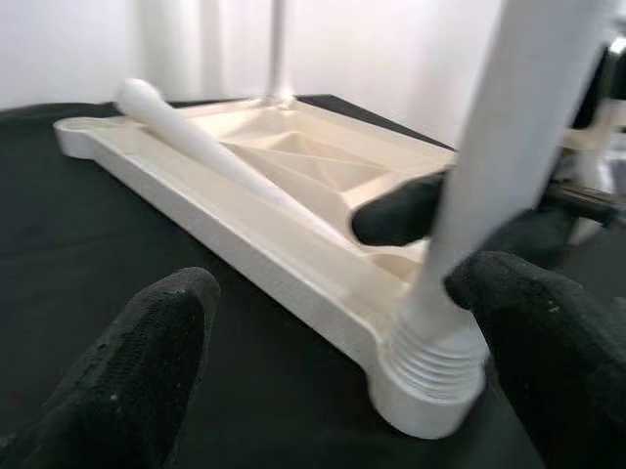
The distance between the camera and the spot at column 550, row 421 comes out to 6.9 centimetres.
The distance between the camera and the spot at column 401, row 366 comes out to 20.8 centimetres.
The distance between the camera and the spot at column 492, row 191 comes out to 15.8 centimetres.
